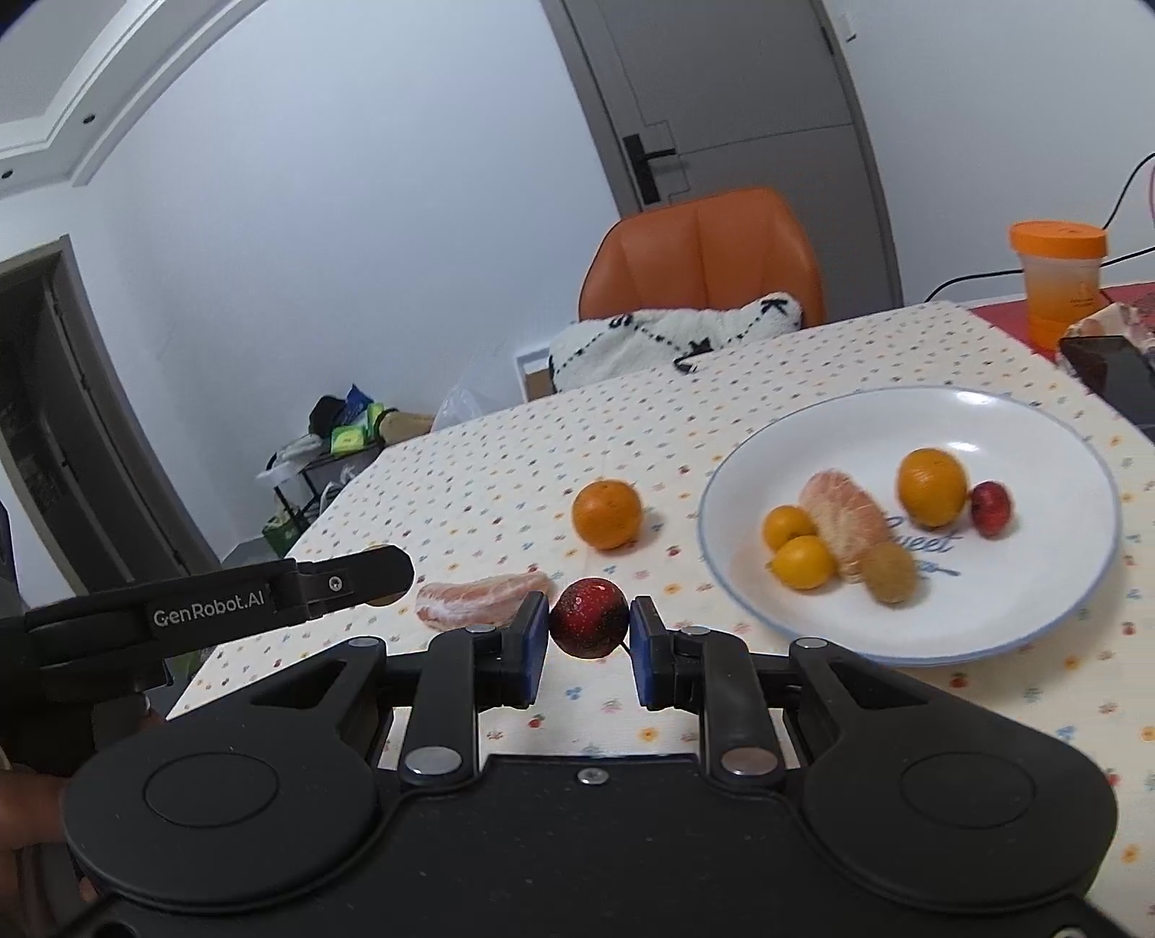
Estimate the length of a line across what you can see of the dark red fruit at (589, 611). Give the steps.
Actual span ≈ 2.0 cm
Edge pixels: (589, 578), (589, 659)
Span in the image = 659 - 578 = 81 px
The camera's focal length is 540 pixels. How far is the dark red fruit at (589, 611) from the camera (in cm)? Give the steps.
Depth = focal length × actual span / span in the image = 540 × 2.0 / 81 = 13.3 cm
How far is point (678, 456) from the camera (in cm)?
39.1
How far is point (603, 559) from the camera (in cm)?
31.0
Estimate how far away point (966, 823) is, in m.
0.04
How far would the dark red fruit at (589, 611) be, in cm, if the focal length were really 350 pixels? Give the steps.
Depth = focal length × actual span / span in the image = 350 × 2.0 / 81 = 8.6 cm
